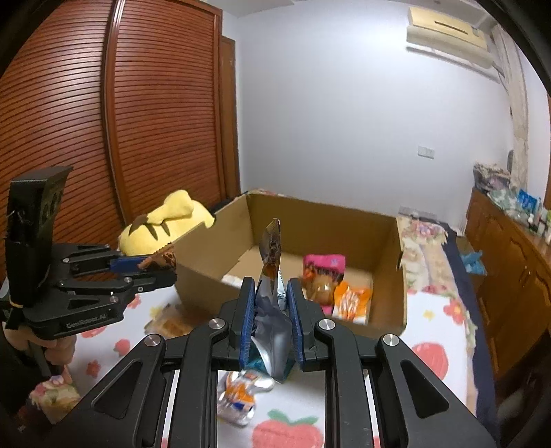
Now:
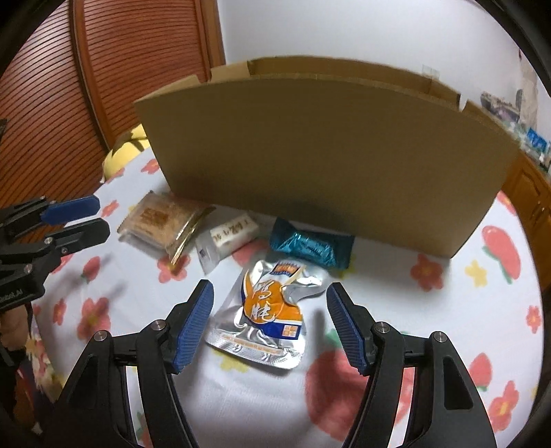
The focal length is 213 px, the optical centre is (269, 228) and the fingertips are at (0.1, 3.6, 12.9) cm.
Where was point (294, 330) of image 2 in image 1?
[249, 407]
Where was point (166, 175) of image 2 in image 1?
[181, 298]
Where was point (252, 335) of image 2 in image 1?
[228, 406]
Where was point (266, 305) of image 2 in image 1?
[236, 393]
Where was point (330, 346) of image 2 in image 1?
[270, 417]
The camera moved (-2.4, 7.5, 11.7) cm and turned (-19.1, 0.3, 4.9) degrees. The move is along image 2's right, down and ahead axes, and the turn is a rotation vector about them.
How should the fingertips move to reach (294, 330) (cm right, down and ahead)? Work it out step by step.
Match in image 1: (249, 407)
Lens distortion: too large to triangulate
Estimated depth ≈ 11.2 cm
Right of the camera ≈ 1.4 cm
Down from the camera ≈ 5.9 cm
Offset = (right, down, depth) - fingertips = (1.4, 5.9, 11.2) - (0.1, 3.6, 12.9) = (1.3, 2.3, -1.7) cm
Between the fingers? maybe
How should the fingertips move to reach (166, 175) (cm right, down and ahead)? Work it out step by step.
Match in image 1: (181, 298)
Lens distortion: too large to triangulate
Estimated depth ≈ 20.9 cm
Right of the camera ≈ -11.3 cm
Down from the camera ≈ -5.8 cm
Offset = (right, down, depth) - fingertips = (-11.3, -5.8, 20.9) - (0.1, 3.6, 12.9) = (-11.4, -9.4, 8.0) cm
Between the fingers? no
